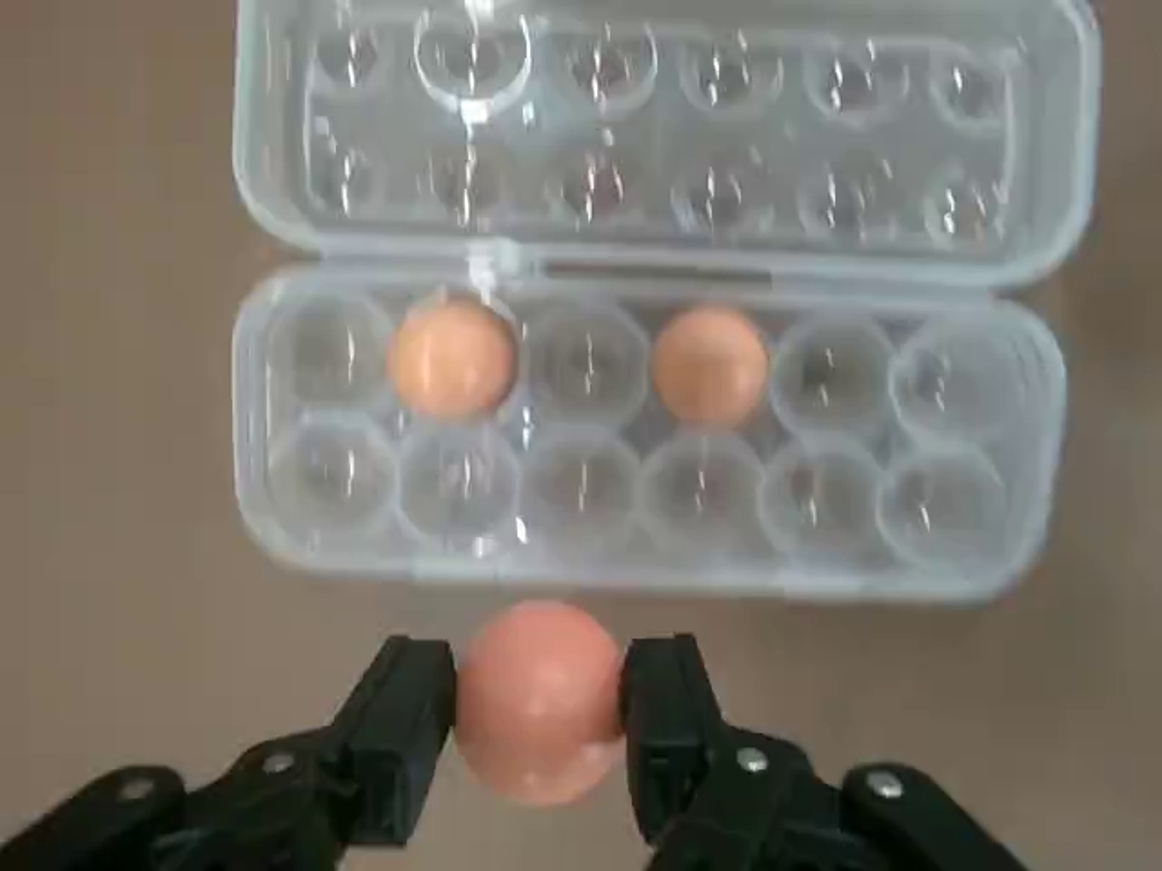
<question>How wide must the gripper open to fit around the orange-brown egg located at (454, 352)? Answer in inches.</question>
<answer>1.8 inches</answer>
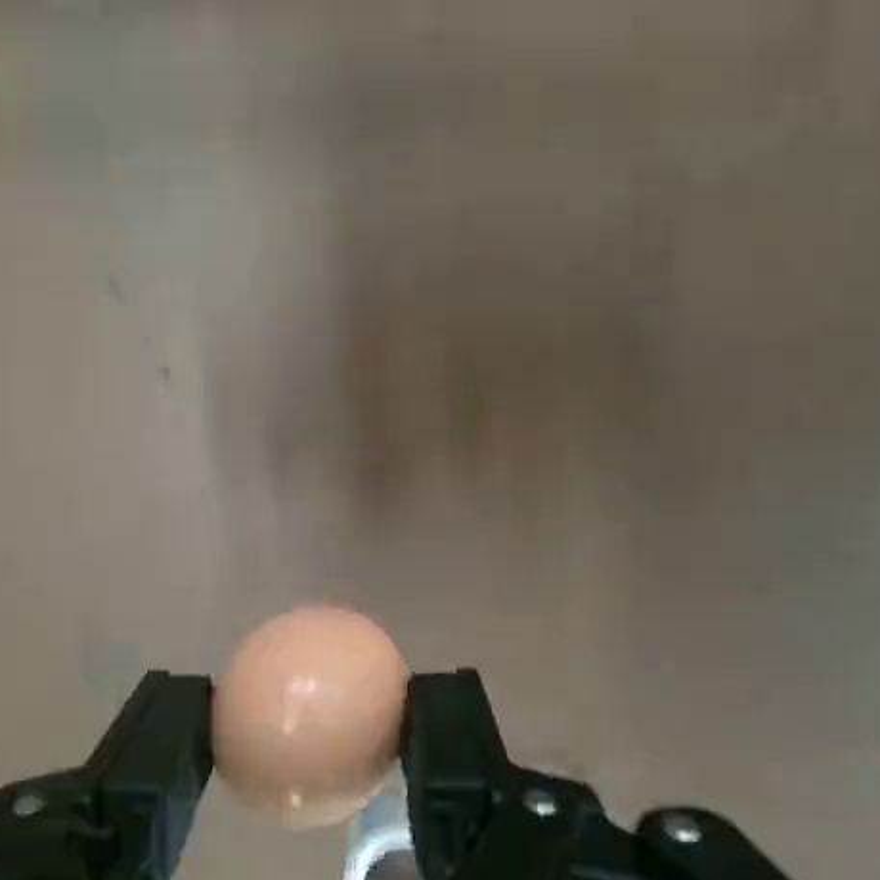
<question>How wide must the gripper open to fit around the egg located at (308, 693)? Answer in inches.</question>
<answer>1.3 inches</answer>
